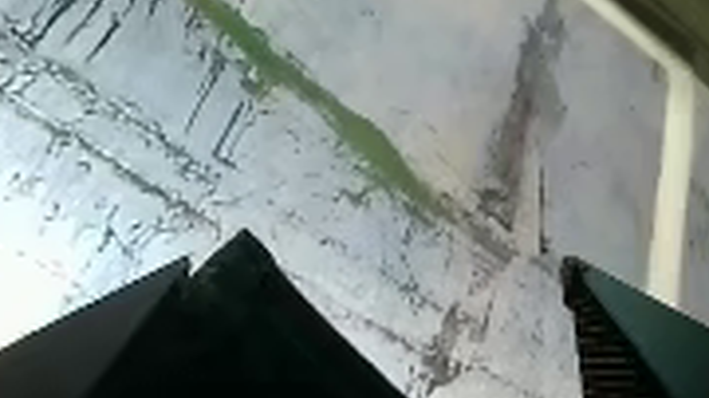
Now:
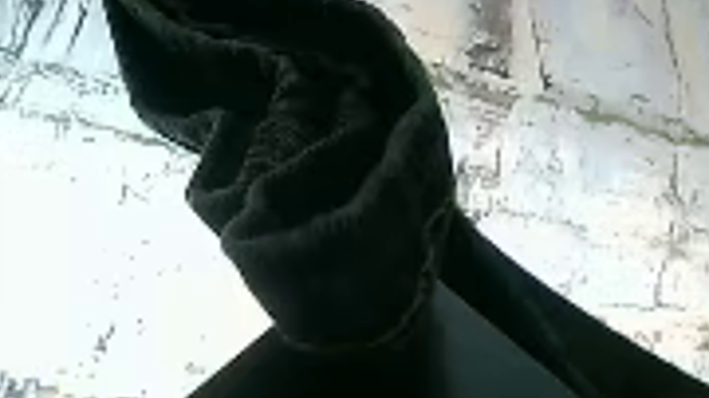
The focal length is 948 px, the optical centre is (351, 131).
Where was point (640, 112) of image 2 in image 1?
hidden
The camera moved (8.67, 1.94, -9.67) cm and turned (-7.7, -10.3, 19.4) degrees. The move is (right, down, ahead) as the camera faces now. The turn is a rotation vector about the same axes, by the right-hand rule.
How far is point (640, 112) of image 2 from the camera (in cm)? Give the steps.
In image 1: hidden, so can't triangulate
Depth ≈ 52.3 cm
